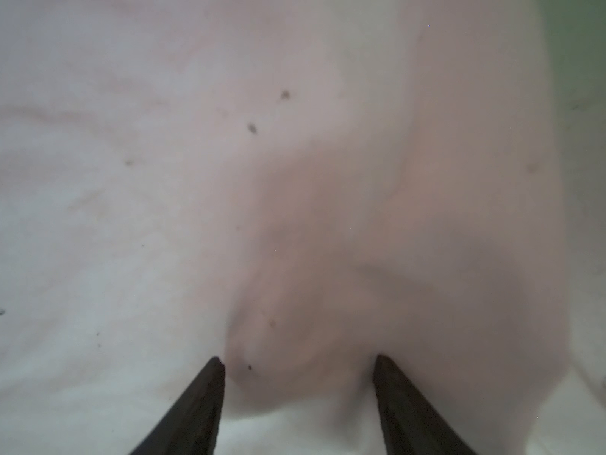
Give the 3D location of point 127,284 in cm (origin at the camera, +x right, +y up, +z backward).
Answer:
(-7.5, -2.2, -10.7)

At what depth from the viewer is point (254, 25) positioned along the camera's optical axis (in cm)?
9.5

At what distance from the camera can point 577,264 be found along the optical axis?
0.09m

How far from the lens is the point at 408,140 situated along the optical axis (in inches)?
3.65

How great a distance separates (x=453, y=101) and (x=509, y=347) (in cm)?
8.5

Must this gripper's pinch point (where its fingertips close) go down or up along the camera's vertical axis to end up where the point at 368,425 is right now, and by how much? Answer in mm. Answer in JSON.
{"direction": "down", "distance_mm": 23}

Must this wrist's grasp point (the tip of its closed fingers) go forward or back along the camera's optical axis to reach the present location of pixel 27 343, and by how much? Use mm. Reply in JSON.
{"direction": "forward", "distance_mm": 20}

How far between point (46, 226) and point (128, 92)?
0.216ft

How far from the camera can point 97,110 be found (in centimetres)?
10.3

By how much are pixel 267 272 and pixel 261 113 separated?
5.8cm

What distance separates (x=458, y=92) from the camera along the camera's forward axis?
90 mm

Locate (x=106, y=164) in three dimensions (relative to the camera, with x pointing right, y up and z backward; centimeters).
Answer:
(-8.2, 2.5, -10.4)

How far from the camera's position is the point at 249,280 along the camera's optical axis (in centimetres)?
10.3

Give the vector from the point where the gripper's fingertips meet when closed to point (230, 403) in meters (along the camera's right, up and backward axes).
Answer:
(-0.028, -0.019, -0.013)

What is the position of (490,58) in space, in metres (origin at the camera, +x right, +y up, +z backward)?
(0.064, 0.054, -0.088)

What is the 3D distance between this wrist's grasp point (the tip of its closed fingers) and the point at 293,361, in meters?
0.009

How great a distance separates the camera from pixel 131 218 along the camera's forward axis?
0.343 feet

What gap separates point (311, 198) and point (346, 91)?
0.126 feet

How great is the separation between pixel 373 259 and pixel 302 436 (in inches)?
2.91

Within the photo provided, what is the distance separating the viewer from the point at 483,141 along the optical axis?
90mm

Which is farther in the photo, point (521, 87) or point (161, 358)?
point (161, 358)

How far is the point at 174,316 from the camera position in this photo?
0.11m

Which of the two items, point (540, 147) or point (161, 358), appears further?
point (161, 358)

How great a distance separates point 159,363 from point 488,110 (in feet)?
0.52
